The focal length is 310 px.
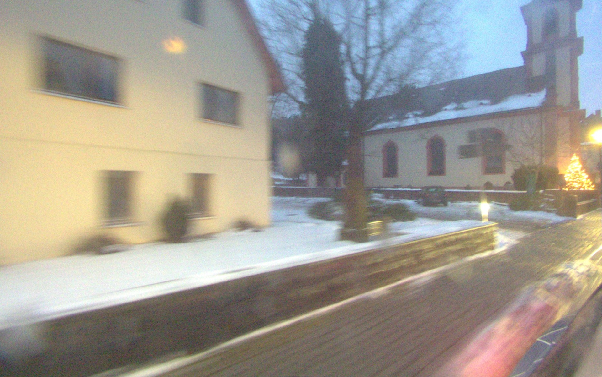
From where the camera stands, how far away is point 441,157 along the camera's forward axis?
34969mm

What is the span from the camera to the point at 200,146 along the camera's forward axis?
9.16 metres

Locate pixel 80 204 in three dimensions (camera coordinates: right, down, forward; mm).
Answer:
(-4758, 406, 6843)

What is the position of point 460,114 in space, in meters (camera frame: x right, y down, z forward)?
(17.37, -7.20, 33.13)

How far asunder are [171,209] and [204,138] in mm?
2412

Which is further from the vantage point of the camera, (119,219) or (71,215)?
(119,219)

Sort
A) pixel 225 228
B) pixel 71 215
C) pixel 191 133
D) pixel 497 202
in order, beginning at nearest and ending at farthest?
pixel 71 215, pixel 191 133, pixel 225 228, pixel 497 202

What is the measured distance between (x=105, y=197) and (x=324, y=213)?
8.19 m

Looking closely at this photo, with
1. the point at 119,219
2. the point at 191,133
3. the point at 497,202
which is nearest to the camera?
the point at 119,219

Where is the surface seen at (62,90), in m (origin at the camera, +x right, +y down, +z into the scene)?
(-5.12, -1.99, 6.80)

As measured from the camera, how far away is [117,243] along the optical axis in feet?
23.8

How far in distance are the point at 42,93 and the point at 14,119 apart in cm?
71

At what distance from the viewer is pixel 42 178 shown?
6.35m

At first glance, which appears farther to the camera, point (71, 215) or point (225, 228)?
point (225, 228)

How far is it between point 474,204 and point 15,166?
2346 cm

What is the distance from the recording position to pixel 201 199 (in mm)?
9441

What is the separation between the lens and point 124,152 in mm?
7542

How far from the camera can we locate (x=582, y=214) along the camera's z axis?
1422 centimetres

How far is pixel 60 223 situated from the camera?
657cm

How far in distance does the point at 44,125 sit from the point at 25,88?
0.74 m

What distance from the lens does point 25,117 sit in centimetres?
620

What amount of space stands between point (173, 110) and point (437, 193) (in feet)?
61.2

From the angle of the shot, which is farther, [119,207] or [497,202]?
[497,202]
